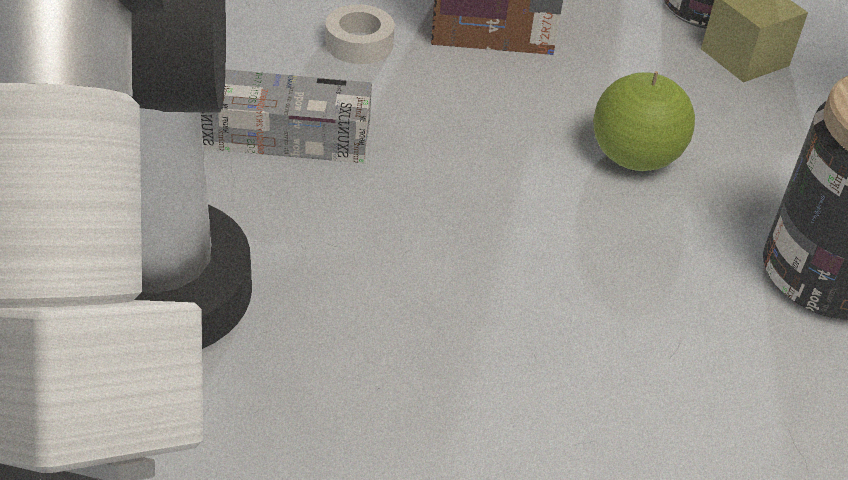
Question: Of the block at column 753, row 35 and the spot at column 816, row 293, which is a longer way from the camera?
[a] the block at column 753, row 35
[b] the spot at column 816, row 293
Answer: [a]

Question: Of the spot at column 539, row 454 and the spot at column 632, row 149, which is a longer way from the camera?
[a] the spot at column 539, row 454
[b] the spot at column 632, row 149
Answer: [b]

Question: Of the spot at column 463, row 315 and the spot at column 143, row 207, which is a longer way from the camera?
[a] the spot at column 143, row 207
[b] the spot at column 463, row 315
Answer: [b]

Question: distance camera the spot at column 551, row 367
[a] 67.9 centimeters
[b] 143.9 centimeters
[c] 98.9 centimeters
[d] 46.7 centimeters
Answer: [a]

